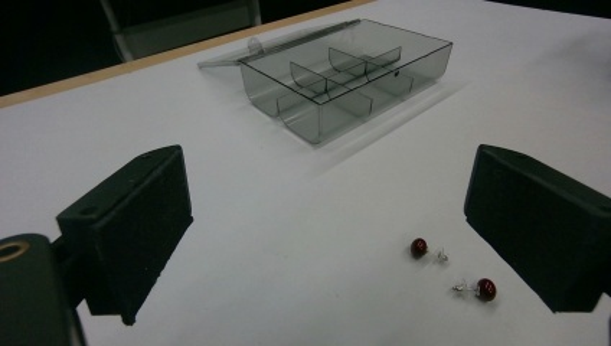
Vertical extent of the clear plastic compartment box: 4.7 centimeters
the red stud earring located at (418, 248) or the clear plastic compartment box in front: the red stud earring
